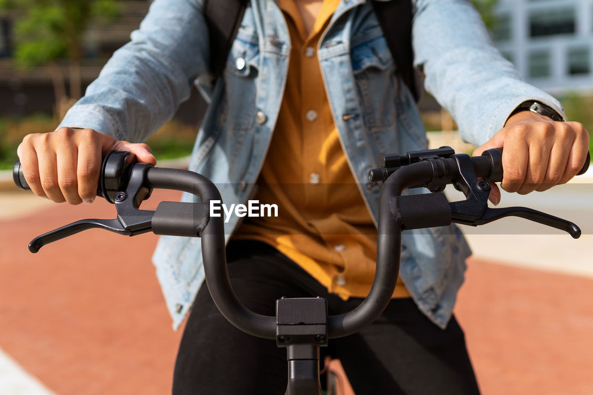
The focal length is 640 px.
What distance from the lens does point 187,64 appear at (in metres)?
1.63

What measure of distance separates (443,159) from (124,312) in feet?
14.1

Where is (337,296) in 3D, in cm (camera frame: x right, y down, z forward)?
(10, 24, 154)

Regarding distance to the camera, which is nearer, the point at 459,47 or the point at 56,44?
the point at 459,47

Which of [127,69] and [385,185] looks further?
[127,69]

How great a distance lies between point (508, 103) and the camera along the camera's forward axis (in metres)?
1.28

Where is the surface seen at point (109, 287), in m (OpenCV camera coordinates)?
(-1.65, 0.80, 5.65)

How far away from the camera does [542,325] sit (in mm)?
4428

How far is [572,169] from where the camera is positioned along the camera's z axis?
1.10 meters

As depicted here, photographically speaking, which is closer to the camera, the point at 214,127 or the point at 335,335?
the point at 335,335

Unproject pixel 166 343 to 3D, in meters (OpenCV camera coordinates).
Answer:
(-0.87, 0.98, 4.26)

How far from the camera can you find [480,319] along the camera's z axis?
15.0 feet

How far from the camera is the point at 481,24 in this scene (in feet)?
5.42

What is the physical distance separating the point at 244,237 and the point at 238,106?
1.12 feet

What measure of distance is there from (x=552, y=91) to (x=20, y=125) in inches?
1296

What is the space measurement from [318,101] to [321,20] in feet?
0.68

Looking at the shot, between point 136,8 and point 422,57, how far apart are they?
3605cm

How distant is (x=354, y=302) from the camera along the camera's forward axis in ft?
5.06

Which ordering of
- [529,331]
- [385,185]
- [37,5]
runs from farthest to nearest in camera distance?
1. [37,5]
2. [529,331]
3. [385,185]

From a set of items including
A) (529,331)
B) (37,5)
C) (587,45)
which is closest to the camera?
(529,331)

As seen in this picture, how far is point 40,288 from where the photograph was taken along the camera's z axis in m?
5.71

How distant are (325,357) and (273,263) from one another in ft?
1.02

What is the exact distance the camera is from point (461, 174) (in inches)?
40.1
